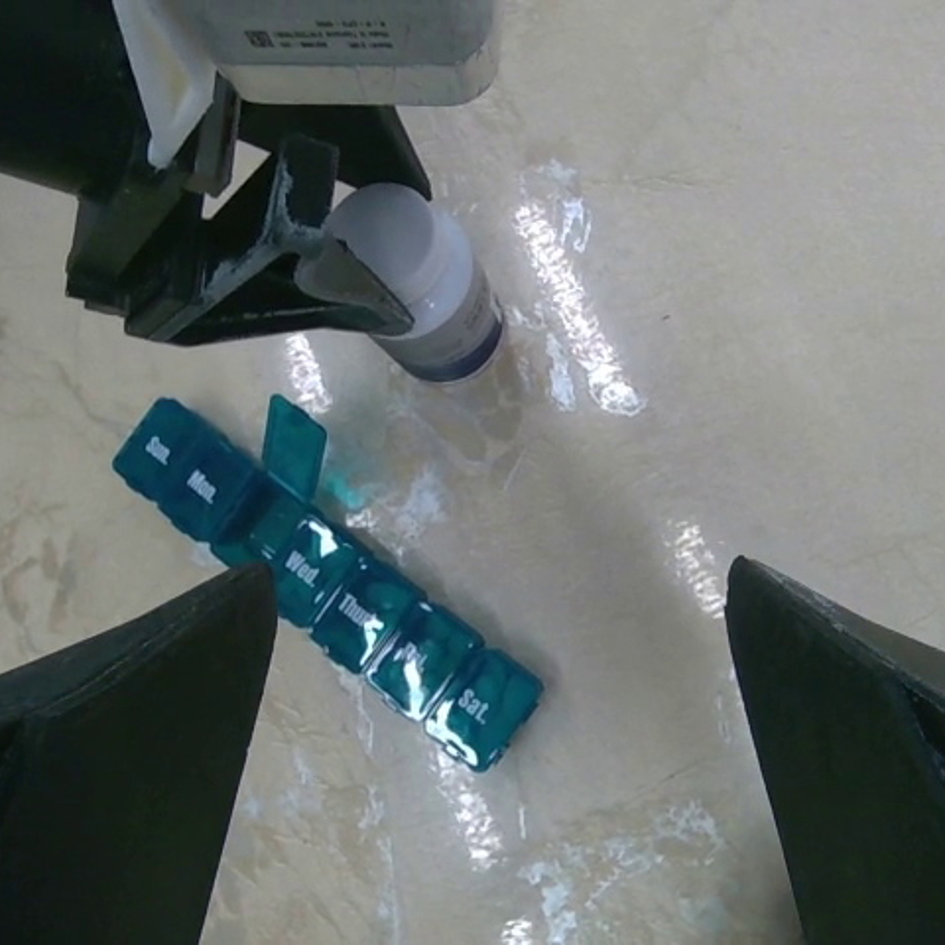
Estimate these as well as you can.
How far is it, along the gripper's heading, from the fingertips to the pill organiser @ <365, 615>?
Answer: The approach depth from the fingertips to the pill organiser @ <365, 615> is about 6.8 centimeters.
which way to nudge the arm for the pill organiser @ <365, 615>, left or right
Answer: Horizontally, the pill organiser @ <365, 615> is offset from the gripper to the left.
